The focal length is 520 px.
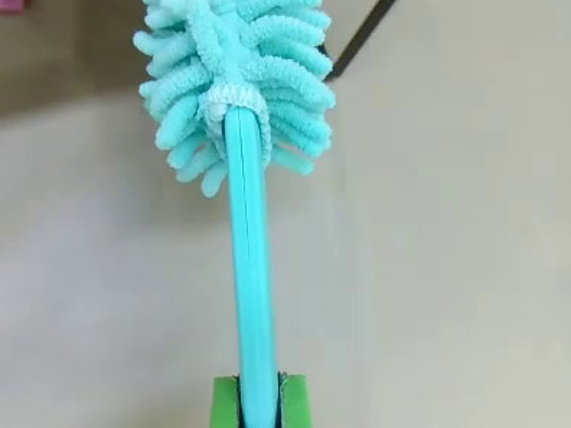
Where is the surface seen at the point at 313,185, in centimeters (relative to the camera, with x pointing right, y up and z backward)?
(1.8, 1.8, -32.7)

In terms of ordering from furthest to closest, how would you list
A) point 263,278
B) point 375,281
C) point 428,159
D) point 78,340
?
point 428,159 → point 375,281 → point 78,340 → point 263,278

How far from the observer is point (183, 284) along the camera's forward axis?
0.290 metres

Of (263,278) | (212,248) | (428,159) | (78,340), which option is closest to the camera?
(263,278)

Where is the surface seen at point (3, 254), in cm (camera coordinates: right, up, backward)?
(-15.8, -2.1, -26.5)

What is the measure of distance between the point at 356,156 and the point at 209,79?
8.19 inches

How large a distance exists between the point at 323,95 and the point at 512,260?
267 mm

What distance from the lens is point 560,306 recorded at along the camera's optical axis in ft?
1.186

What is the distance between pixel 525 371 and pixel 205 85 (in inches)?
12.31

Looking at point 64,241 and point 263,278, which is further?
point 64,241

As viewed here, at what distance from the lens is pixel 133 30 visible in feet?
1.052

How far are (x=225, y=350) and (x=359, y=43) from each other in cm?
19.5

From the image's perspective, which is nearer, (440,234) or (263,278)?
(263,278)

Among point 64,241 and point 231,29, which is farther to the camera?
point 64,241

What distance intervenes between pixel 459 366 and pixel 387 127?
16.8 cm

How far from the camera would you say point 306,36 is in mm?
147

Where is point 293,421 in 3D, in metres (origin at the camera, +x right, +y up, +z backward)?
(0.002, -0.050, -0.119)

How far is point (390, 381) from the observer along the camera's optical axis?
310 mm

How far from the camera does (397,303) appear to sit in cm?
32.3

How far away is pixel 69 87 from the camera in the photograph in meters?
0.300

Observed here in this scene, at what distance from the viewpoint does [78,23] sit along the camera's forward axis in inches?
12.28

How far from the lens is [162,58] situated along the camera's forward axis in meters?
0.145

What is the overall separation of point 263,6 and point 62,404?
228 millimetres
